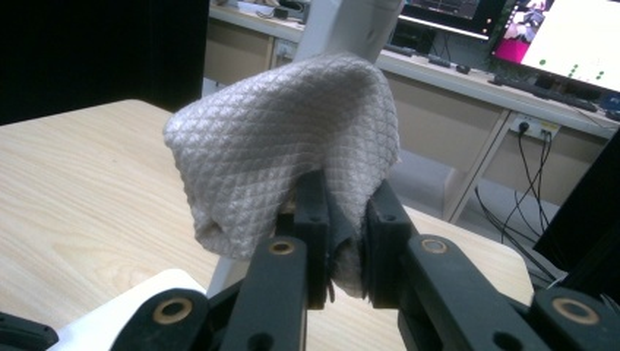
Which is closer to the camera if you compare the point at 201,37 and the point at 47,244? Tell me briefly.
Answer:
the point at 47,244
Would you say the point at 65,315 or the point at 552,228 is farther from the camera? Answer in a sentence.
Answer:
The point at 552,228 is farther.
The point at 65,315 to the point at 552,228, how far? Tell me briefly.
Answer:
About 63.7 inches apart.
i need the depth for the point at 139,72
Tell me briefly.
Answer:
Looks like 46.9 inches.
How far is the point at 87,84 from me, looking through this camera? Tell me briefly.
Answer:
Approximately 41.3 inches.
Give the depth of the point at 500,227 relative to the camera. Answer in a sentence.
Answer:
Its depth is about 71.1 inches.
